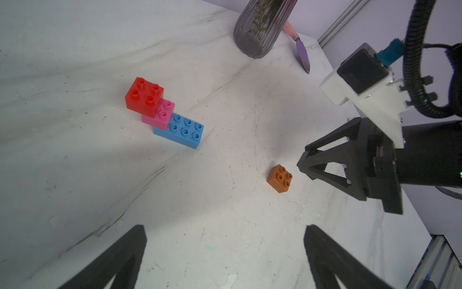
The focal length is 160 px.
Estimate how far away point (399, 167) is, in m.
0.16
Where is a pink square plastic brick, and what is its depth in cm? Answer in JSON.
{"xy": [159, 121], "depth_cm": 20.1}
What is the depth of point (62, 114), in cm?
19.2
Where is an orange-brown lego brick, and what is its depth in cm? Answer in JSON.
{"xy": [279, 178], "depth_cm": 27.2}
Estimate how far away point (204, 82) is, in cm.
30.7
